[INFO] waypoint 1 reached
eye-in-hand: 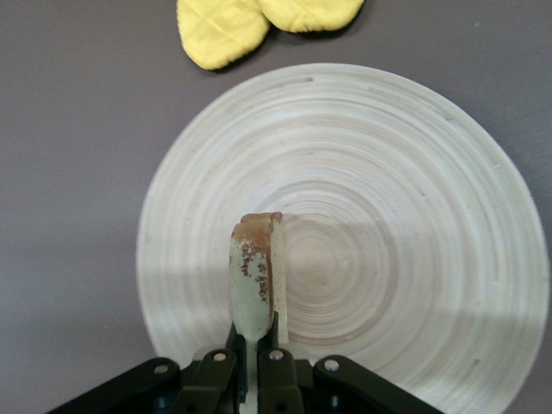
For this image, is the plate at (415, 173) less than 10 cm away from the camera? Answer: No
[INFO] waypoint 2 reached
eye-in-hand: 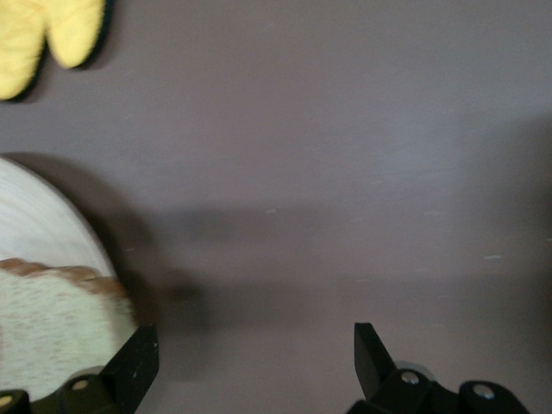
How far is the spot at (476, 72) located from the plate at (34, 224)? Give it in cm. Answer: Somewhere around 37.3 cm.
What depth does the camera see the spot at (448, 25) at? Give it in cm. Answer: Maybe 25.4 cm.
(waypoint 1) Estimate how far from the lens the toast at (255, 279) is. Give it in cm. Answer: Its depth is about 13.5 cm.
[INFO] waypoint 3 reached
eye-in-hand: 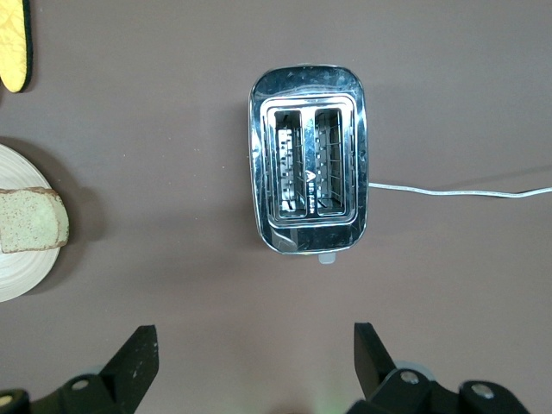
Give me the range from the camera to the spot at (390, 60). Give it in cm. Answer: Roughly 58.9 cm from the viewpoint.
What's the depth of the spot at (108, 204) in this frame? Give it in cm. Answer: Maybe 62.0 cm.
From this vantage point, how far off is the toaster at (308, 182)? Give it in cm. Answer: That's 43.6 cm.
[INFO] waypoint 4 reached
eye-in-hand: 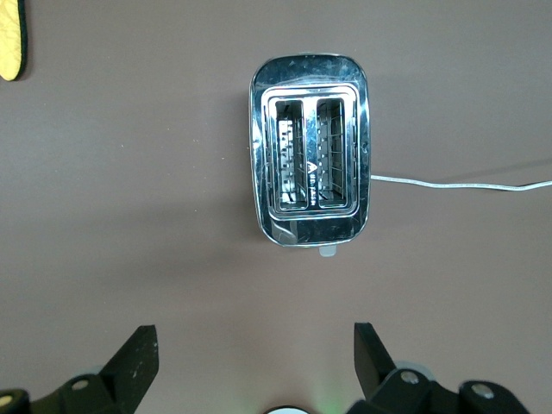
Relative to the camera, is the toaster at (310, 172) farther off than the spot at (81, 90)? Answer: No
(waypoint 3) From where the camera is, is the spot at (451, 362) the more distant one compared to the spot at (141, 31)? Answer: Yes
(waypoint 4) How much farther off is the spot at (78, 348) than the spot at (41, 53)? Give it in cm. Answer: It's 9.8 cm deeper.
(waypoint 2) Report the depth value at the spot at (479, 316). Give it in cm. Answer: Somewhere near 26.4 cm.
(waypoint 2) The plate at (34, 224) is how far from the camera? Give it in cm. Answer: 27.3 cm or so.
